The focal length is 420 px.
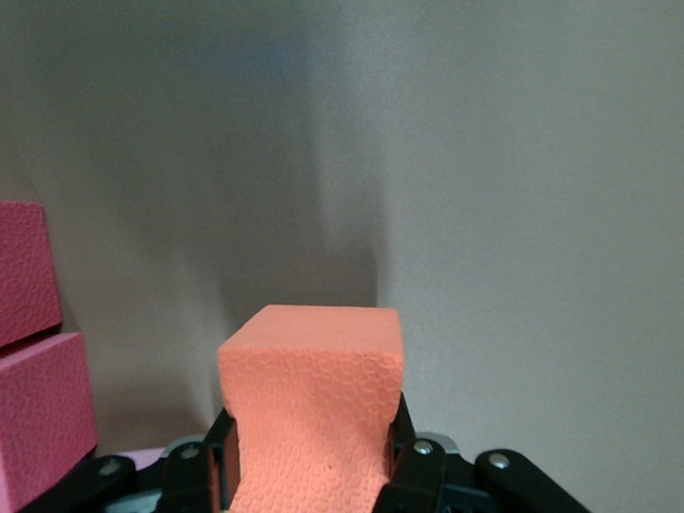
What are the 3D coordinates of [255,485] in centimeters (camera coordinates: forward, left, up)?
(13.1, 2.8, -7.3)

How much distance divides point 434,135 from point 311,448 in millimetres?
156

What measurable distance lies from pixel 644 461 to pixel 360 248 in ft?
0.651

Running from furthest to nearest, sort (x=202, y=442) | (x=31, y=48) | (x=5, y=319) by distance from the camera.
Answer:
(x=31, y=48) → (x=5, y=319) → (x=202, y=442)

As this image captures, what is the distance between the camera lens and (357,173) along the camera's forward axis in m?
0.209

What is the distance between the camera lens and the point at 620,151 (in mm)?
213

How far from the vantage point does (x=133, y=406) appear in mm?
213

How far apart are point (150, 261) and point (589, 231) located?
0.228m

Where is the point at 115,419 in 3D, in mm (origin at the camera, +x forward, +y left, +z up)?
(213, 119, -84)

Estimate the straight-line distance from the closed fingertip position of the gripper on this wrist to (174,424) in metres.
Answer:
0.097

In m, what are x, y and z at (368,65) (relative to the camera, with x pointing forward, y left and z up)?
(0.205, -0.012, 0.096)

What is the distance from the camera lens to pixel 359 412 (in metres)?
0.127

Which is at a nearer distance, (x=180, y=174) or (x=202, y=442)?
(x=202, y=442)

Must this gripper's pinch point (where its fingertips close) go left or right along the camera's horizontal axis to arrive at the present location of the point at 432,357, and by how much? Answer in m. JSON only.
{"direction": "right", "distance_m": 0.057}

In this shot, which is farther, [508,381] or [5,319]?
[508,381]

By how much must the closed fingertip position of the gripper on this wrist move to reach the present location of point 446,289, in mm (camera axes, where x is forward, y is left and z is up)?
(51, -64, 44)

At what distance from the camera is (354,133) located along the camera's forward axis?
207 millimetres

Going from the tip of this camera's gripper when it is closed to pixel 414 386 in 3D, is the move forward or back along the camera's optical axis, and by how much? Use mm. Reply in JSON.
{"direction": "forward", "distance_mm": 55}

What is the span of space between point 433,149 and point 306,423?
0.478 ft

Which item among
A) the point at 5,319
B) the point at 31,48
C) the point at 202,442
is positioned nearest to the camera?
the point at 202,442

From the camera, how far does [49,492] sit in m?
0.097

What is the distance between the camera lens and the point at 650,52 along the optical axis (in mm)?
210

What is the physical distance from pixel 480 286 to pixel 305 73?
0.461ft

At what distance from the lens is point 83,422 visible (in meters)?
0.204

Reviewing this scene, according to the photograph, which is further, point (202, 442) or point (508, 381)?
point (508, 381)

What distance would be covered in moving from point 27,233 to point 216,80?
4.47 inches

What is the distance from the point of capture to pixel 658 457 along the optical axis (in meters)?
0.228
